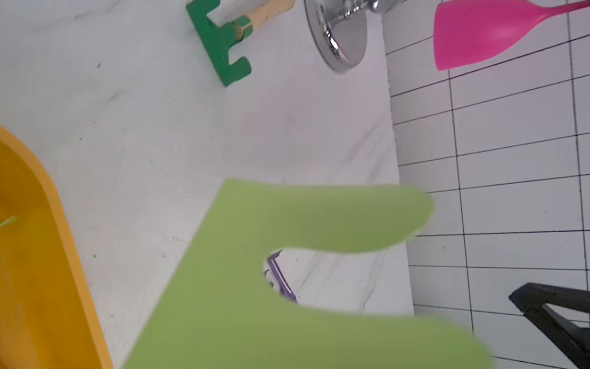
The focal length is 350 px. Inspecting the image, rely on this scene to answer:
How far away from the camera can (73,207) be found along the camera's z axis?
212 millimetres

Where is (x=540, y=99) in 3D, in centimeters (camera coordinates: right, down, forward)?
(39.0, -12.3, 67.4)

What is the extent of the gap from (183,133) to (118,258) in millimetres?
117

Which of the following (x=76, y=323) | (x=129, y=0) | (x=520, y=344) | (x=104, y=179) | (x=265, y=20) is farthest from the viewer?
(x=520, y=344)

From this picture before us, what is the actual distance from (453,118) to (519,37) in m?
0.221

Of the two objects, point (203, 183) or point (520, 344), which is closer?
point (203, 183)

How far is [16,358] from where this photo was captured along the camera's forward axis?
0.169 metres

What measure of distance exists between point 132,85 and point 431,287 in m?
0.696

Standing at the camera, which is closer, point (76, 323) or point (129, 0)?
point (76, 323)

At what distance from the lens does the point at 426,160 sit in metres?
0.761

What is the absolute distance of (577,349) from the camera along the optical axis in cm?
23.6

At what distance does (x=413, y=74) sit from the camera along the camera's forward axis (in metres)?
0.765

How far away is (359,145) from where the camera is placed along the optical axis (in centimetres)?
62.2

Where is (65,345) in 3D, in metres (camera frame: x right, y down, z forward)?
(-0.128, 0.084, 0.170)

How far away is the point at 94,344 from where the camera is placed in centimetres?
15.6

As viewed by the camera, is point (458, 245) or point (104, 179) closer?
point (104, 179)

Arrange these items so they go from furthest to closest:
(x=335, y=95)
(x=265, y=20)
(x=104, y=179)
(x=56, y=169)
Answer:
(x=335, y=95), (x=265, y=20), (x=104, y=179), (x=56, y=169)

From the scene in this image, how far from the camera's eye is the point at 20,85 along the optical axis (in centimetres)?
19.5

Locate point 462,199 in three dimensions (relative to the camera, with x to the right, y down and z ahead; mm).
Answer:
(307, 33, 733)

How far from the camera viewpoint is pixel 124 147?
0.251 meters

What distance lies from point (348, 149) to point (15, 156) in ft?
1.592

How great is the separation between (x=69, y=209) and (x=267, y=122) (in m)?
0.244

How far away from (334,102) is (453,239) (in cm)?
37.8
